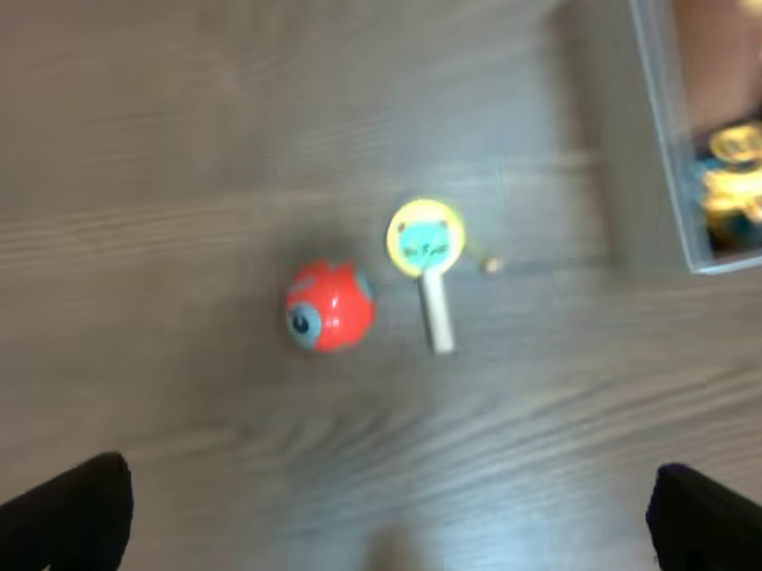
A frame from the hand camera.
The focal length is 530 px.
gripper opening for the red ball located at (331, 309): 5.3 centimetres
